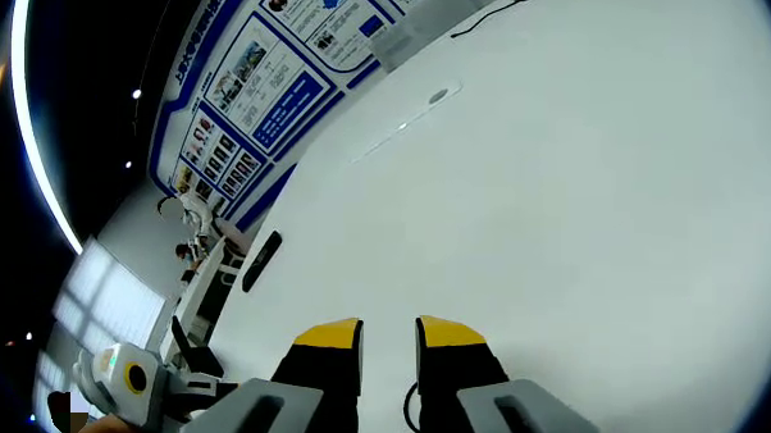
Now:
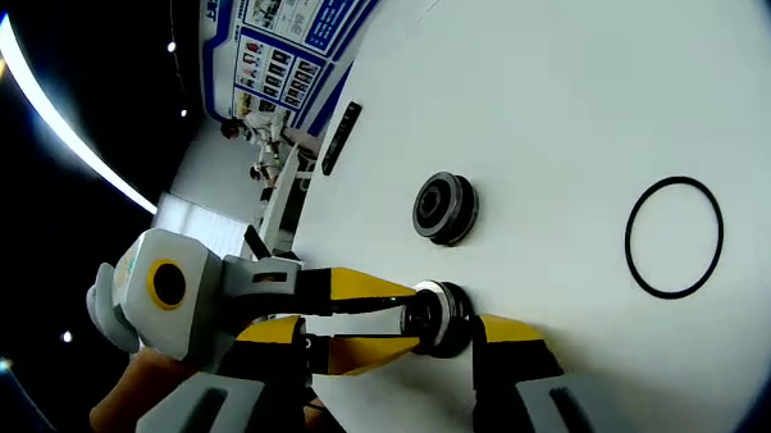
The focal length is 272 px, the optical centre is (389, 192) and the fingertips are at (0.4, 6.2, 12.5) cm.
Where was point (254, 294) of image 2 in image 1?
[189, 393]
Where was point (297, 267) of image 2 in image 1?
[217, 380]
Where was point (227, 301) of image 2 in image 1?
[171, 396]
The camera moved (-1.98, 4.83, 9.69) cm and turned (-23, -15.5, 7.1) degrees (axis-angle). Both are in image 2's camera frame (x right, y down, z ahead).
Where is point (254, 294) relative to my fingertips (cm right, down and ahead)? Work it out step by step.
Match in image 1: (189, 393)
Lens distortion: too large to triangulate
Depth ≈ 14.1 cm
Right of the camera ≈ -8.2 cm
Down from the camera ≈ 6.1 cm
Offset = (right, down, depth) − fingertips = (-8.2, 6.1, 14.1) − (0.4, 6.2, 12.5) = (-8.6, -0.1, 1.6) cm
If I closed now, would that point be between the fingertips? no
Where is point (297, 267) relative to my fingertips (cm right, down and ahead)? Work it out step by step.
Match in image 1: (217, 380)
Lens distortion: too large to triangulate
Depth ≈ 15.5 cm
Right of the camera ≈ -5.6 cm
Down from the camera ≈ 4.6 cm
Offset = (right, down, depth) − fingertips = (-5.6, 4.6, 15.5) − (0.4, 6.2, 12.5) = (-6.0, -1.6, 3.0) cm
If I closed now, would that point be between the fingertips? no
